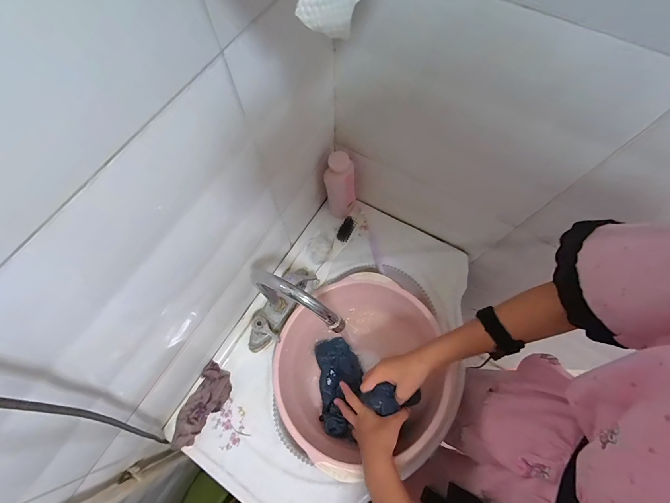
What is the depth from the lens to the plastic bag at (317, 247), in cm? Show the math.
Edges: (319, 234), (319, 265)
Actual size across the line of sight ≈ 6.7 cm
Apparent size = 265 - 234 = 31 px
Focal length ≈ 310 px
Distance = focal length × actual size / apparent size = 310 × 6.7 / 31 = 67.0 cm
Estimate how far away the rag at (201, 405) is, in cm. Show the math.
Edges: (223, 369), (177, 450)
Actual size across the line of sight ≈ 17.0 cm
Apparent size = √((223 - 177)² + (450 - 369)²) = 93 px
Distance = focal length × actual size / apparent size = 310 × 17.0 / 93 = 56.7 cm
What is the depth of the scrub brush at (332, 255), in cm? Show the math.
Edges: (354, 216), (314, 288)
Actual size across the line of sight ≈ 18.0 cm
Apparent size = √((354 - 314)² + (288 - 216)²) = 82 px
Distance = focal length × actual size / apparent size = 310 × 18.0 / 82 = 68.0 cm
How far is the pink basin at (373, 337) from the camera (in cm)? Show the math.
Edges: (359, 272), (359, 482)
Actual size across the line of sight ≈ 41.1 cm
Apparent size = 482 - 272 = 210 px
Distance = focal length × actual size / apparent size = 310 × 41.1 / 210 = 60.7 cm
